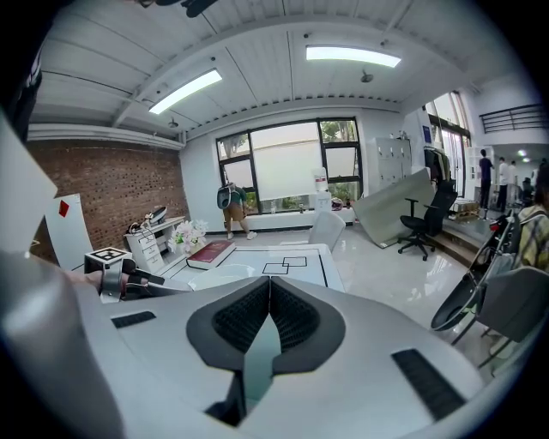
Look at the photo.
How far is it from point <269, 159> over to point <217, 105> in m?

1.70

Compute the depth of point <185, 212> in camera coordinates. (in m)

3.34

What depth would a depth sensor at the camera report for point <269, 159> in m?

3.03

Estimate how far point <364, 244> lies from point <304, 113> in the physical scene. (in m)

2.94

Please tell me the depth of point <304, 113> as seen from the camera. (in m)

2.40

